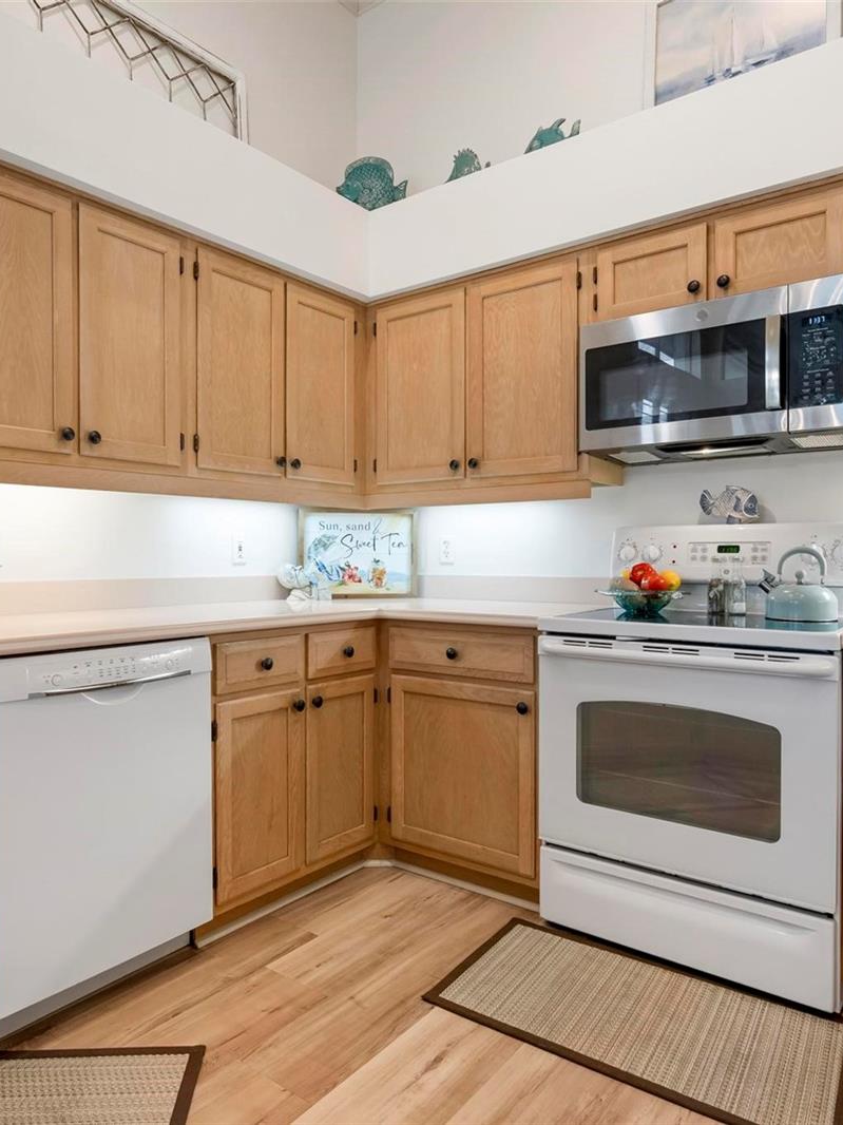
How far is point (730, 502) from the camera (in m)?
2.468
